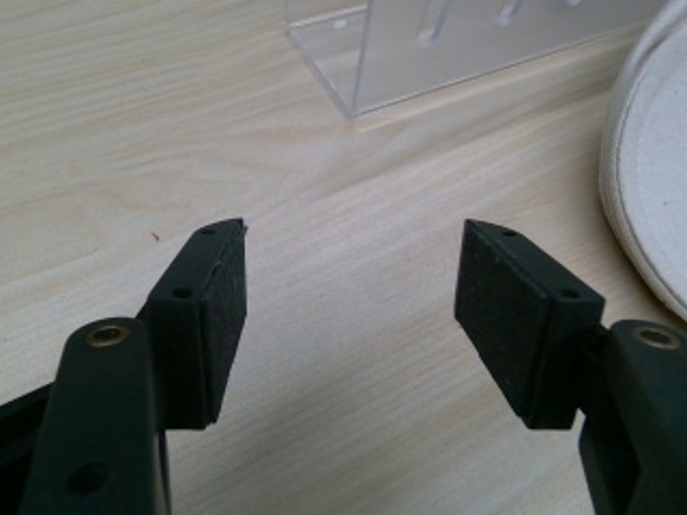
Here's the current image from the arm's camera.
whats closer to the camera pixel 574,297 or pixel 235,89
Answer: Pixel 574,297.
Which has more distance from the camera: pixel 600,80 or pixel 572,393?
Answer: Pixel 600,80.
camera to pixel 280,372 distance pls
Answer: 0.140m.
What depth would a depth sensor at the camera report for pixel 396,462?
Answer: 0.131m.
